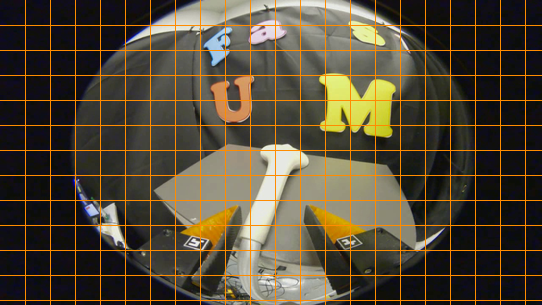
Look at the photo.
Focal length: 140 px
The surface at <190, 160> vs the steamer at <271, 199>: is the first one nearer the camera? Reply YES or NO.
NO
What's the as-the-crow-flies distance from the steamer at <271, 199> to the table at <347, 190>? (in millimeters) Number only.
157
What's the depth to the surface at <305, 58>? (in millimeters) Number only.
460
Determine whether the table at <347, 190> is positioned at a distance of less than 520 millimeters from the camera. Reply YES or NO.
YES
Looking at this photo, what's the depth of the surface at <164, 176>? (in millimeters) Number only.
596
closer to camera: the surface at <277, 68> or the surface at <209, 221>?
surface at <209, 221>
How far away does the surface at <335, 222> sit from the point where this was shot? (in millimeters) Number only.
103
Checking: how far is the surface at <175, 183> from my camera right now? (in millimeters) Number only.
243
